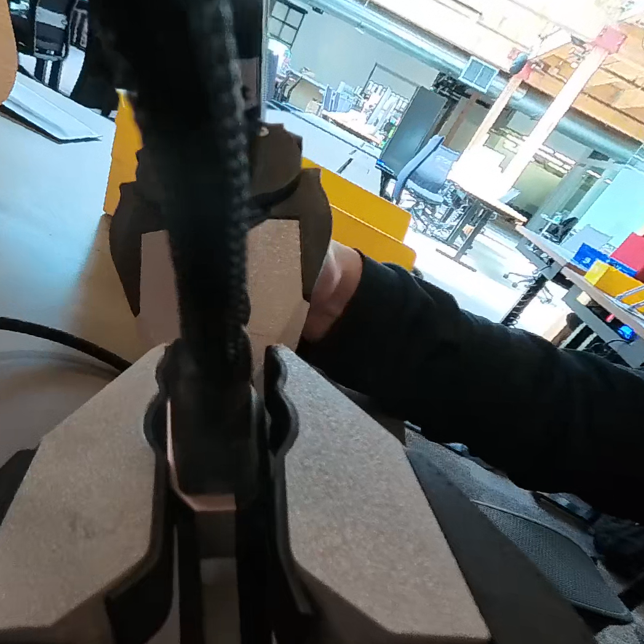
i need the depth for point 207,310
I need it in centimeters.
6.8 centimeters or so.
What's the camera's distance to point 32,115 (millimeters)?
The depth is 593 millimeters.
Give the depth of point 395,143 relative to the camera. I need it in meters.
It's about 5.499 meters away.
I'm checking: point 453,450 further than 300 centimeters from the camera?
Nope
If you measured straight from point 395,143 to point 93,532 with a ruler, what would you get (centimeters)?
The distance is about 574.2 centimeters.
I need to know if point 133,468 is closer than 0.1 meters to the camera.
Yep
